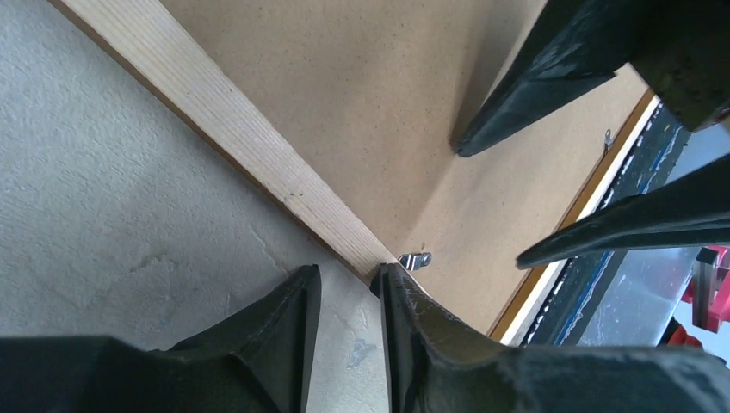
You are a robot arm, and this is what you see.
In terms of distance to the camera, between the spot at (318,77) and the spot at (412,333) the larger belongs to the spot at (318,77).
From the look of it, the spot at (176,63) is 9.0 centimetres from the camera.
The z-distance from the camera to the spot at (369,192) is 14.8 centimetres.
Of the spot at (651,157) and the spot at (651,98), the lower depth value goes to the spot at (651,98).
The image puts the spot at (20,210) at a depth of 9.1 centimetres.
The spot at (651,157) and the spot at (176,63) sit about 44.1 centimetres from each other.
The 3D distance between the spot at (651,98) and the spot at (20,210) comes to 38.8 centimetres.
